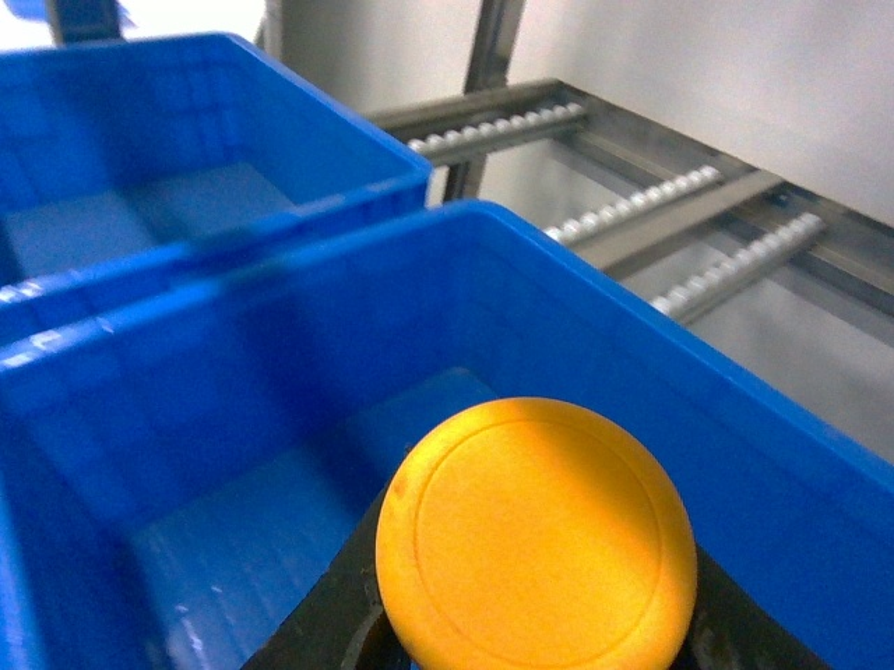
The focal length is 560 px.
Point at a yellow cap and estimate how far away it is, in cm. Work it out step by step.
Pixel: (535, 547)
Endpoints: (377, 533), (690, 533)
Size in pixels = 690 - 377 = 313 px
Actual size ≈ 3.8 cm
Distance = focal length × actual size / size in pixels = 560 × 3.8 / 313 = 6.8 cm
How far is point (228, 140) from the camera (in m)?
0.71
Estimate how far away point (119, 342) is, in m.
0.29
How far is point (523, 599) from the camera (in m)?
0.06
